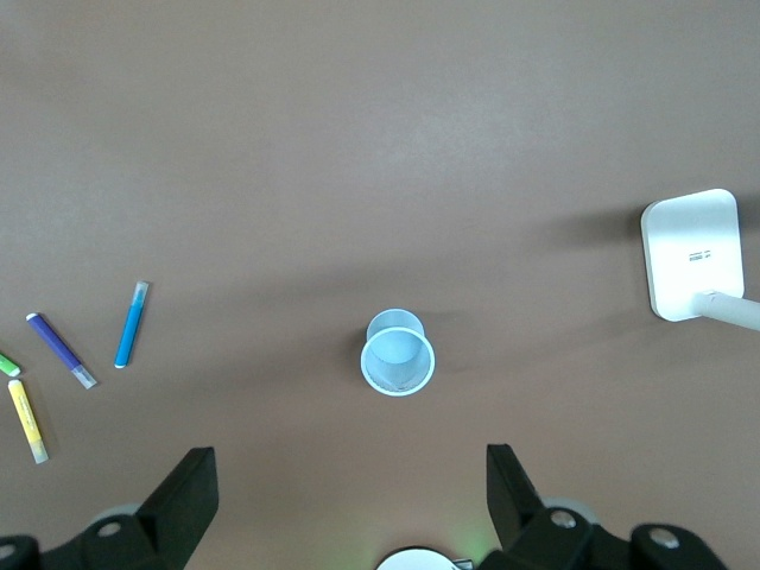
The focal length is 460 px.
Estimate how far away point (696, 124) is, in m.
0.601
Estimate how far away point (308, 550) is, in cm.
72.9
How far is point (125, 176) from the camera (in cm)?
62.0
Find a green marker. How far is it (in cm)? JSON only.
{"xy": [8, 367], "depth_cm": 65.8}
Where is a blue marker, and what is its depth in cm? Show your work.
Location: (138, 299)
Edge pixels: (119, 367), (143, 282)
Size in the image = √((143 - 119)² + (367 - 282)²) = 88 px
True size ≈ 13.0 cm
Distance from the camera = focal length × true size / size in the image = 460 × 13.0 / 88 = 68.0 cm
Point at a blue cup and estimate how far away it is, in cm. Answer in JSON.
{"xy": [397, 355], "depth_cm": 64.8}
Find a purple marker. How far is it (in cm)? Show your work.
Location: (36, 320)
Edge pixels: (30, 313), (92, 385)
Size in the image = √((92 - 30)² + (385 - 313)²) = 95 px
True size ≈ 13.2 cm
Distance from the camera = focal length × true size / size in the image = 460 × 13.2 / 95 = 63.9 cm
